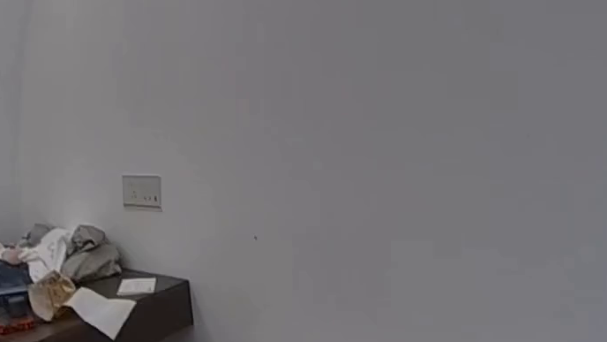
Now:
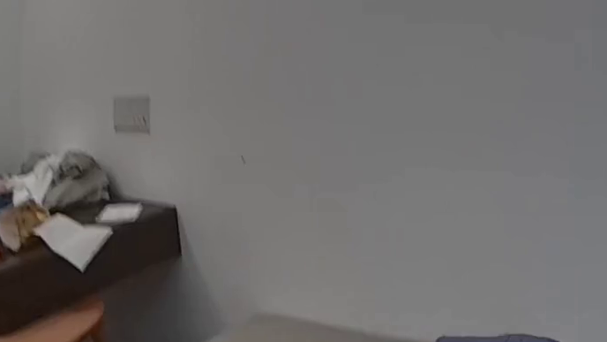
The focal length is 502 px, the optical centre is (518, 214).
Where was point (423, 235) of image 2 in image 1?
[422, 303]
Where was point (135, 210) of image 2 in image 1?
[151, 283]
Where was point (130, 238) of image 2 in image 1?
[150, 309]
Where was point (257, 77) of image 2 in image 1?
[267, 166]
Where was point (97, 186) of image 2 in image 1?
[109, 260]
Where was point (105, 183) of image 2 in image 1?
[116, 257]
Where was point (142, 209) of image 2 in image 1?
[157, 281]
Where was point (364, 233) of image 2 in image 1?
[370, 303]
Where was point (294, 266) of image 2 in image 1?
[304, 333]
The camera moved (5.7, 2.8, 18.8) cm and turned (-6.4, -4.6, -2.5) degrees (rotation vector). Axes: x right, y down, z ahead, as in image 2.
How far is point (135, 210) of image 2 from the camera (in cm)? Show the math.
Same point in image 1: (151, 283)
Lens distortion: too large to triangulate
Estimated depth ~ 107.0 cm
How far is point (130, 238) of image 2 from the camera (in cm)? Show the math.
Same point in image 1: (150, 309)
Lens distortion: too large to triangulate
Estimated depth ~ 97.6 cm
